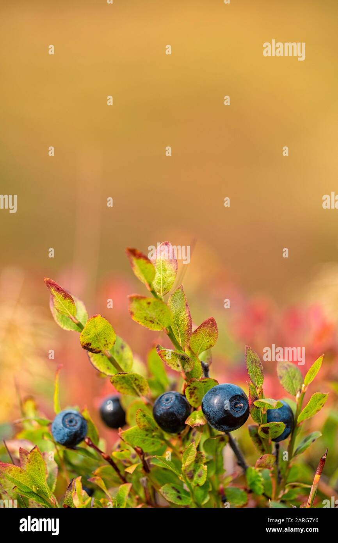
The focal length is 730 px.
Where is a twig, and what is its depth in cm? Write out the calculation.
Position in the image: (316, 480)
Edges: (308, 507), (326, 448)
Apparent size = sqrt((326 - 308)^2 + (507 - 448)^2) = 62 px
Real size ≈ 1.0 cm
Distance = focal length * real size / apparent size = 730 * 1.0 / 62 = 11.8 cm
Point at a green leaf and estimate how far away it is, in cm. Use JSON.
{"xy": [180, 317], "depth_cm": 12.4}
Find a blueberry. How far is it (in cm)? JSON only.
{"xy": [225, 407], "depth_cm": 12.0}
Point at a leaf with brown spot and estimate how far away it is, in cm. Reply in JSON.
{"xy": [97, 335], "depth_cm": 12.7}
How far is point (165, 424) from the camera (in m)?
0.13
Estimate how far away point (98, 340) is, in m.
0.13
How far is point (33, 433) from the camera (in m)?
0.15
